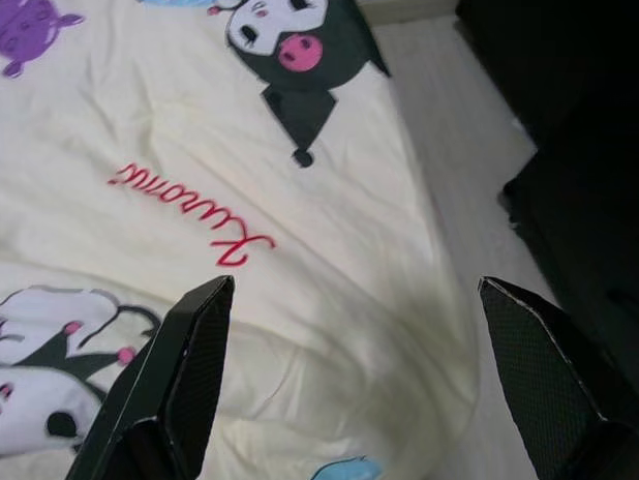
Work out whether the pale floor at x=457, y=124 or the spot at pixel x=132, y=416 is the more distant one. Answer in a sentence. For the pale floor at x=457, y=124 versus the spot at pixel x=132, y=416, the deeper object is the pale floor at x=457, y=124.
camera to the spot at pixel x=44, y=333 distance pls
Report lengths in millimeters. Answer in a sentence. The spot at pixel x=44, y=333 is at a depth of 256 millimeters.
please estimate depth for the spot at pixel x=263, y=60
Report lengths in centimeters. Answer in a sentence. The spot at pixel x=263, y=60 lies at roughly 38 centimeters from the camera.
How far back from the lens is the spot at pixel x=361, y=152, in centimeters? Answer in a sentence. The spot at pixel x=361, y=152 is at a depth of 34 centimeters.
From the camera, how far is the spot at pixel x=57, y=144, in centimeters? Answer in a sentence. The z-distance from the camera to the spot at pixel x=57, y=144 is 35 centimeters.
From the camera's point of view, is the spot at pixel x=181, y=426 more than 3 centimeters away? yes
